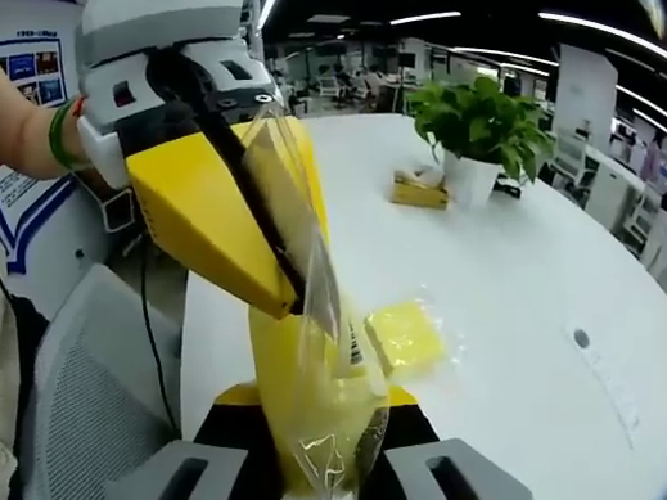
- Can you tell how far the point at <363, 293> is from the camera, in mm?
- Somewhere near 412 mm.
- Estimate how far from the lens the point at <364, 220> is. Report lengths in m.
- Depth: 0.580 m.
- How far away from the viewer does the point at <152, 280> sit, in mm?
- Around 1526 mm.
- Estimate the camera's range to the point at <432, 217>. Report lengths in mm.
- 586 mm from the camera.
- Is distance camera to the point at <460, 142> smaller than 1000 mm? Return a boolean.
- True
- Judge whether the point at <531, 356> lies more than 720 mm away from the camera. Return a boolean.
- False
